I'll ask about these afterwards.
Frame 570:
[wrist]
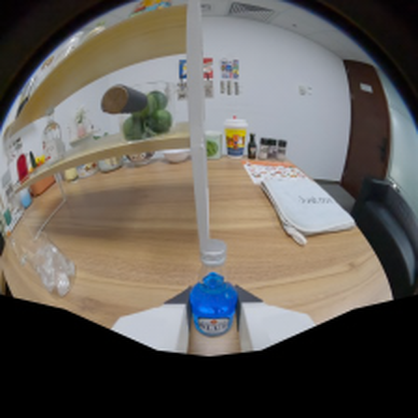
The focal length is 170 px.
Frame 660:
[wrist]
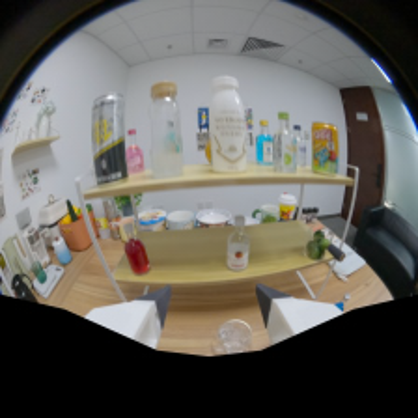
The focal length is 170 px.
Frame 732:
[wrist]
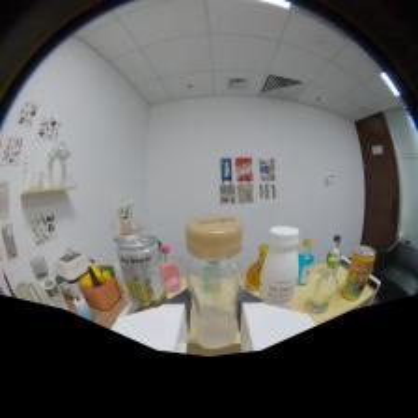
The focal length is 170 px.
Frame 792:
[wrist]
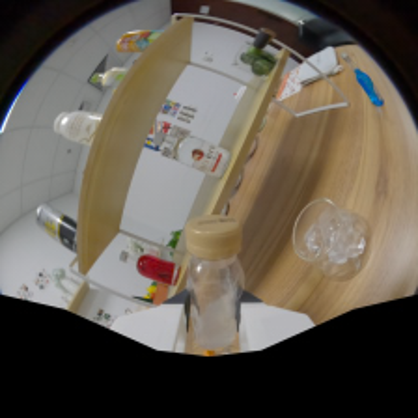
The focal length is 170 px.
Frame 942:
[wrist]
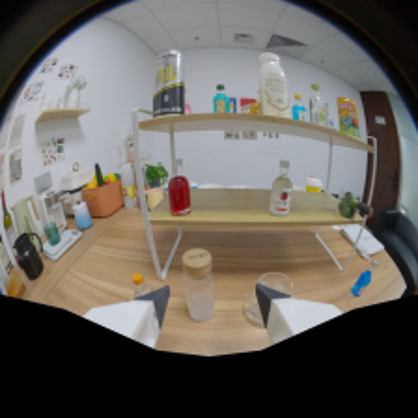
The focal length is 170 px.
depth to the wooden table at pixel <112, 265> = 37.4 centimetres.
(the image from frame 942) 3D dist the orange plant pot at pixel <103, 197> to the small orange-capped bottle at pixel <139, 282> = 55.2 centimetres.
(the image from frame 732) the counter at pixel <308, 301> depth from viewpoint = 22.0 centimetres.
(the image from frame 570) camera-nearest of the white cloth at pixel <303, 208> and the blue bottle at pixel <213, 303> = The blue bottle.
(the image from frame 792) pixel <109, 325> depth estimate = 63.5 centimetres.
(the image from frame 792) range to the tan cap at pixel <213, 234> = 8.3 centimetres.
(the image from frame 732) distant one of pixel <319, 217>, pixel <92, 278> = Pixel <319, 217>.
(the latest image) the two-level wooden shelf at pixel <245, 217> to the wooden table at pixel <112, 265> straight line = 36.9 centimetres.
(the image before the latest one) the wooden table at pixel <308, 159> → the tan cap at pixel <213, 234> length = 29.3 centimetres.
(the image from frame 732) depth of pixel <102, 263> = 103.4 centimetres.
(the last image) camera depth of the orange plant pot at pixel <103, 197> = 60.9 centimetres.
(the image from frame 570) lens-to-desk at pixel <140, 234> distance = 26.2 centimetres.
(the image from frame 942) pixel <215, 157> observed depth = 199.6 centimetres.
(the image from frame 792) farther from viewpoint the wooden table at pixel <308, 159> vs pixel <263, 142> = Pixel <263, 142>.
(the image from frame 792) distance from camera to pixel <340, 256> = 10.9 centimetres.
